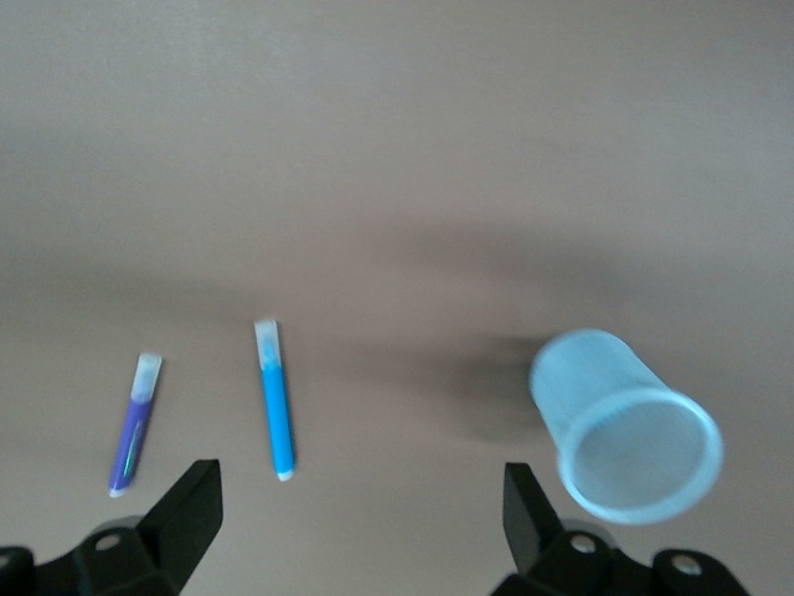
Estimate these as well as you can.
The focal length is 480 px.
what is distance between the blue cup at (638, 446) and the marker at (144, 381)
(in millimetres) ~363 mm
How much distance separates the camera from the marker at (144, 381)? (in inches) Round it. ~14 in
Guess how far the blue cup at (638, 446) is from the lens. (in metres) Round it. ~0.33 m
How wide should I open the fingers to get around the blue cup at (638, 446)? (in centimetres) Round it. ~8 cm
